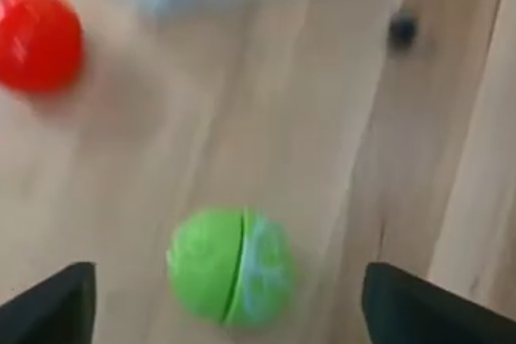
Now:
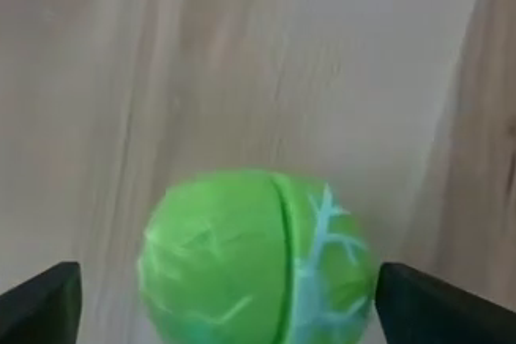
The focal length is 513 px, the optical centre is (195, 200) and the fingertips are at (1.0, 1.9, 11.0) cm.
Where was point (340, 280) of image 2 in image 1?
[267, 252]
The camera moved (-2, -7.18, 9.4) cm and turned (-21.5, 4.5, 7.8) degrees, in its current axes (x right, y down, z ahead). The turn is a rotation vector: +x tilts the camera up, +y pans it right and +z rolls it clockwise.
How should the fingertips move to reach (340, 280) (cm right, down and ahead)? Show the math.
Match in image 1: (267, 252)
Lens distortion: small
Corrected for the turn = (267, 252) rotated by (21.5, -4.5, -7.8) degrees = (221, 49)
Parallax in y = 49 − 280 = -231 px
Pixels from centre = 49 − 200 = -151 px
Depth = (focal length × move down − pixels from centre × move ahead) / parallax = (513 × (-7.18) − (-151) × 9.4) / (-231) = (-3683.34 − (-1419.4)) / (-231) = -2263.94 / (-231) = 9.8 cm
Right of the camera = (x − centre x) × depth / focal length = (340 − 195) × 9.8 / 513 = 2.8 cm
Down from the camera = (y − centre y) × depth / focal length = (280 − 200) × 9.8 / 513 = 1.5 cm
Offset = (right, down, depth) − fingertips = (2.8, 1.5, 9.8) − (1.0, 1.9, 11.0) = (1.8, -0.4, -1.2) cm
Between the fingers? yes
